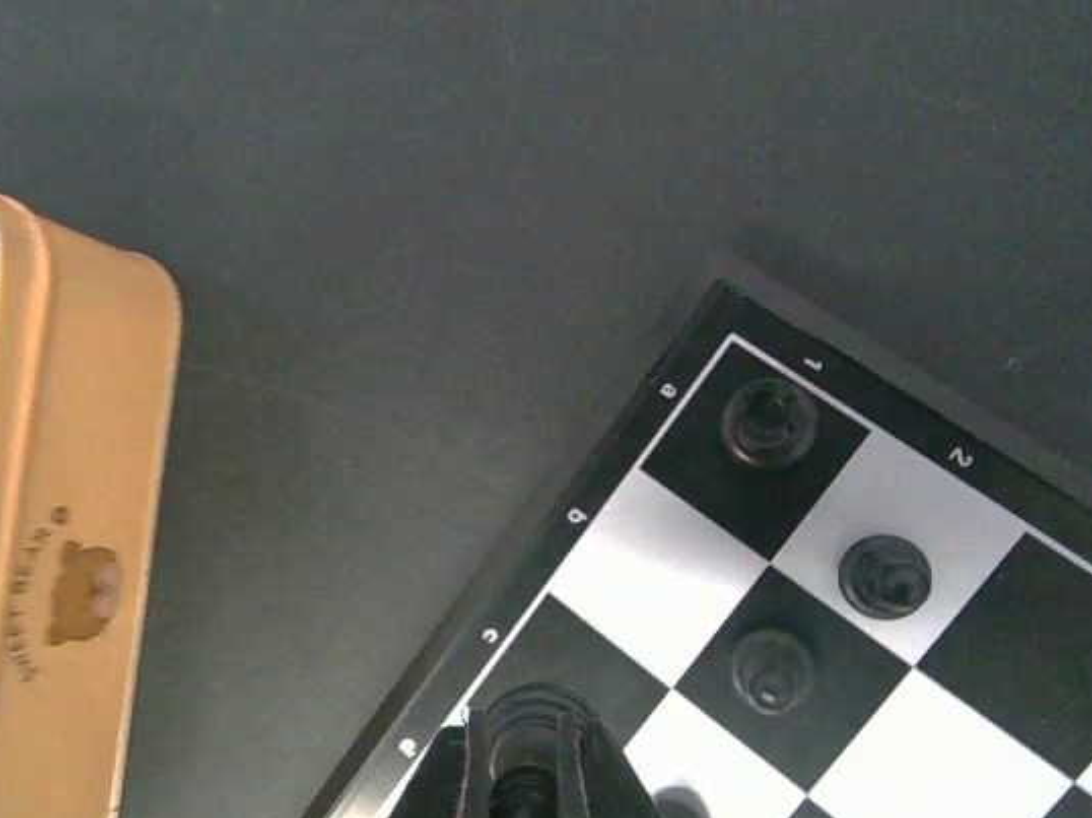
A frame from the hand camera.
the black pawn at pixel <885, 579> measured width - 0.6 inches
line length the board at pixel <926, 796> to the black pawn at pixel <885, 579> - 1.6 inches
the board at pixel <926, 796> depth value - 5.7 inches
